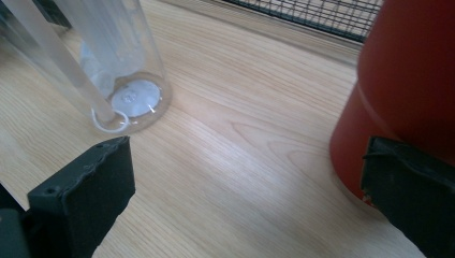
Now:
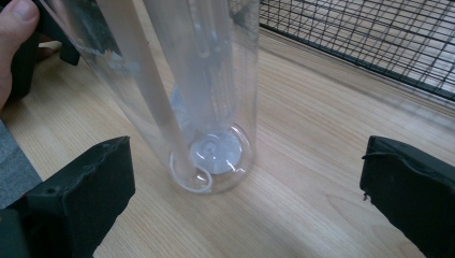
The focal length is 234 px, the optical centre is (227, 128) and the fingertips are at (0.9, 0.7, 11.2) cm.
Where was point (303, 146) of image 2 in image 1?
[216, 87]
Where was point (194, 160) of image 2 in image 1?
[115, 107]
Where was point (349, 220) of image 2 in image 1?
[249, 141]
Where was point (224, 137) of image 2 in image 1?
[144, 86]
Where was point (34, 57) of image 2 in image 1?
out of view
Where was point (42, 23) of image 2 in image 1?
out of view
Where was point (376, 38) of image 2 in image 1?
out of view
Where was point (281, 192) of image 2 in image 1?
[192, 125]
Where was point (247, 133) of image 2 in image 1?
[164, 80]
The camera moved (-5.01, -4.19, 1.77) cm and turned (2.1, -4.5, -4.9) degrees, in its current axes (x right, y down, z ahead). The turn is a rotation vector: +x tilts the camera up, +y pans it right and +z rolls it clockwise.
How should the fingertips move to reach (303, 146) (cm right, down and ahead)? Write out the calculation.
Match in image 1: (216, 87)
Lens distortion: small
With the camera's turn undone = (216, 87) rotated by (-2.1, 4.5, 4.9) degrees = (238, 96)
Parallax in x = 238 - 303 = -65 px
Pixels from centre = 238 - 227 = 11 px
Depth = (focal length * move right - pixels from centre * move ahead) / parallax = (234 * (-5.01) - 11 * 1.77) / (-65) = (-1172.34 - 19.47) / (-65) = -1191.81 / (-65) = 18.3 cm
Right of the camera = (x - centre x) * depth / focal length = (303 - 227) * 18.3 / 234 = 5.9 cm
Down from the camera = (y - centre y) * depth / focal length = (146 - 128) * 18.3 / 234 = 1.4 cm
From the fingertips = (right, down, depth) - fingertips = (5.9, 1.4, 18.3) - (0.9, 0.7, 11.2) = (5.0, 0.7, 7.1) cm
Is that point where the fingertips would close? no
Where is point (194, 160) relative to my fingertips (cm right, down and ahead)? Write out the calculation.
Match in image 1: (115, 107)
Lens distortion: small
With the camera's turn undone = (115, 107) rotated by (-2.1, 4.5, 4.9) degrees = (139, 108)
Parallax in x = 139 - 194 = -55 px
Pixels from centre = 139 - 227 = -88 px
Depth = (focal length * move right - pixels from centre * move ahead) / parallax = (234 * (-5.01) - (-88) * 1.77) / (-55) = (-1172.34 - (-155.76)) / (-55) = -1016.58 / (-55) = 18.5 cm
Right of the camera = (x - centre x) * depth / focal length = (194 - 227) * 18.5 / 234 = -2.6 cm
Down from the camera = (y - centre y) * depth / focal length = (160 - 128) * 18.5 / 234 = 2.5 cm
From the fingertips = (right, down, depth) - fingertips = (-2.6, 2.5, 18.5) - (0.9, 0.7, 11.2) = (-3.5, 1.8, 7.3) cm
Is that point where the fingertips would close? no
